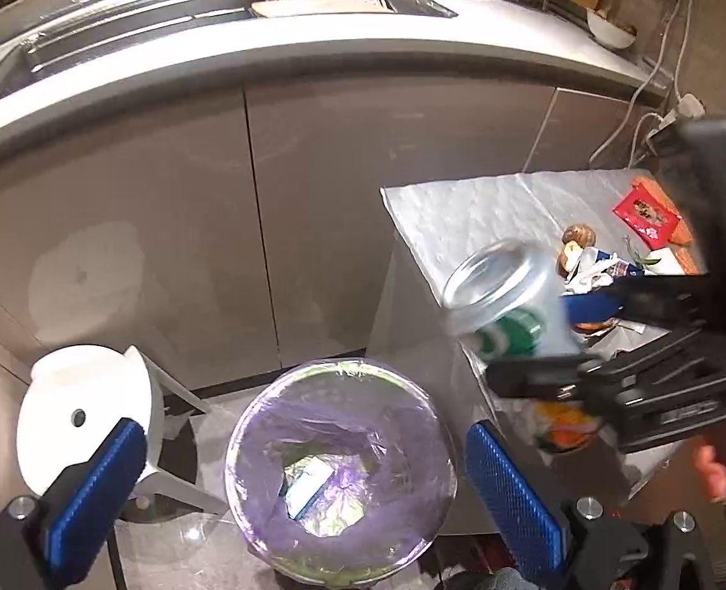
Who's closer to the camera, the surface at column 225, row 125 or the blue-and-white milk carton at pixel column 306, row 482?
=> That's the surface at column 225, row 125.
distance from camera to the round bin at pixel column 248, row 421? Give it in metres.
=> The camera is 0.420 metres from the round bin at pixel column 248, row 421.
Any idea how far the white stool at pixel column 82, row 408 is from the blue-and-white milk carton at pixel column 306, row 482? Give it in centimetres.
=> roughly 38.6 centimetres
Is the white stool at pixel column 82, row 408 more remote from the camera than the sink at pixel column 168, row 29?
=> no
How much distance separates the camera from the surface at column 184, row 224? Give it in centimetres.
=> Somewhere near 47.1 centimetres.
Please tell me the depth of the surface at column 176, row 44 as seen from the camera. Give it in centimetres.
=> Its depth is about 32.0 centimetres.
